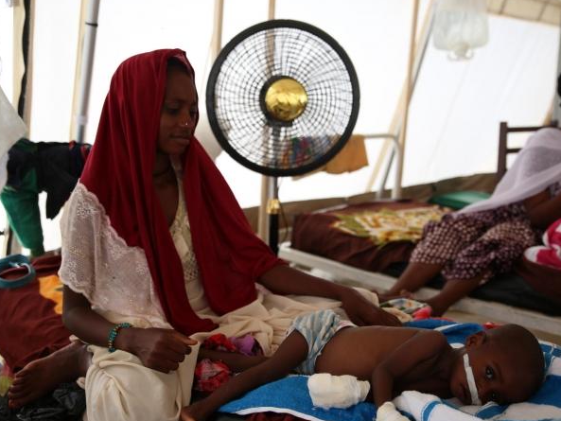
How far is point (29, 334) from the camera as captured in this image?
234 cm

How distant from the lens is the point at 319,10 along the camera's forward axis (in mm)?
4803

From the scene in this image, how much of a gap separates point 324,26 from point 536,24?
3.26m

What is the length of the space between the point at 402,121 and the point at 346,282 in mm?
1524

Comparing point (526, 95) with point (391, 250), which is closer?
point (391, 250)

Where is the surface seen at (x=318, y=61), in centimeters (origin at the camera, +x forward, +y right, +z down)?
(272, 16, -63)

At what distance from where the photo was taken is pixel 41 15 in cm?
324

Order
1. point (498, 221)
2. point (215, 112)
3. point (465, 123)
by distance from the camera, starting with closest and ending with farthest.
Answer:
point (215, 112)
point (498, 221)
point (465, 123)

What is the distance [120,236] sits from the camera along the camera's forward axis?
6.08ft

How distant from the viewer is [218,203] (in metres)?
2.13

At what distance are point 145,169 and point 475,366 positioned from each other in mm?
1034

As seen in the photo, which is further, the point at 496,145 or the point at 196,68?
the point at 496,145

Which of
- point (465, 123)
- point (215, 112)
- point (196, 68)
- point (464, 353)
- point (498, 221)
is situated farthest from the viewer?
point (465, 123)

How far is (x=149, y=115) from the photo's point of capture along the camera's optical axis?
1824 mm

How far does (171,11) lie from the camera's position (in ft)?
12.8

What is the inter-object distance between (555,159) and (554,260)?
2.44 ft

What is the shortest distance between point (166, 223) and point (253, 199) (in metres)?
2.99

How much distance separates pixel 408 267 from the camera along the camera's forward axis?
11.0 feet

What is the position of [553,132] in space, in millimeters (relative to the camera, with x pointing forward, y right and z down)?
(3583, 1510, -429)

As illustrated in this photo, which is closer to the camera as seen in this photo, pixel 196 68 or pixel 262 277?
pixel 262 277

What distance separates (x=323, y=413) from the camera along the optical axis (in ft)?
5.29

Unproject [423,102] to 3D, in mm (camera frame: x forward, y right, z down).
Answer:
(6005, 1322, -998)

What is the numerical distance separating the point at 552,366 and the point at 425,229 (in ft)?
6.05
